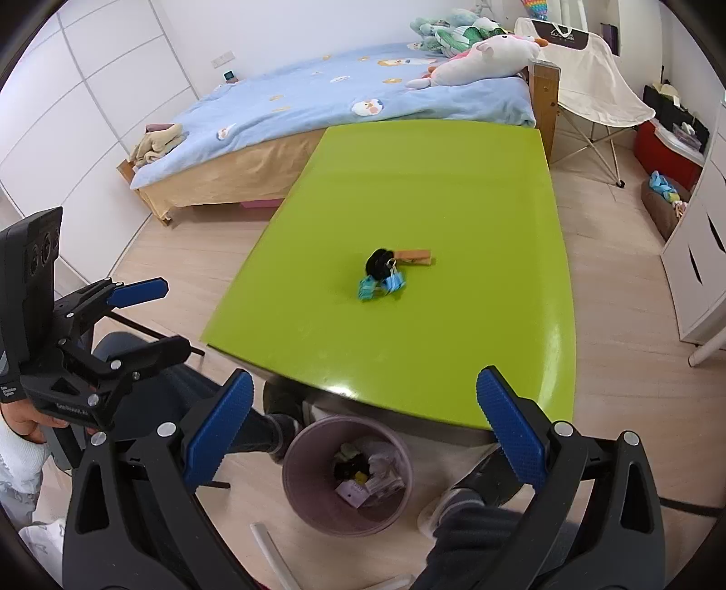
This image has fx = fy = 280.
Question: Guess how far the wooden clothespin at <415, 256> is from the lens. No need to be exact. Say it as you would aloud.
Answer: three hundred fourteen millimetres

Question: Checking: how far is the green table at <453, 181> from my camera right now? No need to be exact. Say it as you would aloud.
Answer: three hundred ninety-two millimetres

Question: Does the camera see the black binder clip at <379, 263> at a greater distance than the purple trash bin at <346, 474>?
Answer: no

Question: Between the green table at <453, 181> and the purple trash bin at <346, 474>, what's the distance? No need to be exact. Say it as you would aloud.
Answer: five hundred eighty-three millimetres

Question: depth from camera for point <378, 525>
No need to be exact. Say it as you would aloud.
Answer: three hundred six millimetres

Question: Point <356, 242> — depth? No need to be exact. Say it as you would aloud.
Answer: three hundred sixty-seven millimetres

Question: When you look at this photo, can you tell me which of the two, point <435, 497> or point <202, 182>, is positioned farther away from the camera that took it?
Answer: point <202, 182>

Question: Is point <478, 70> nearer to the camera than point <422, 83>, or the other way round?
Answer: point <478, 70>

